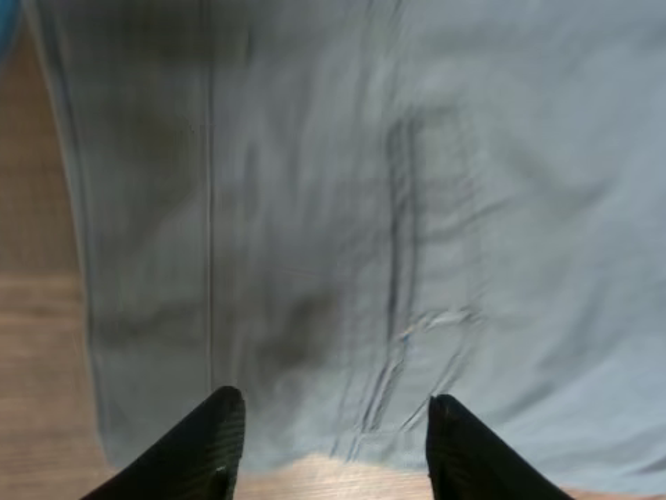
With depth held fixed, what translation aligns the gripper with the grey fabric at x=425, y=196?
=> Just 3.3cm right and 1.7cm up.
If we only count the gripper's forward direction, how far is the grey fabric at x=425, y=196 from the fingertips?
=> About 8.8cm along the axis.
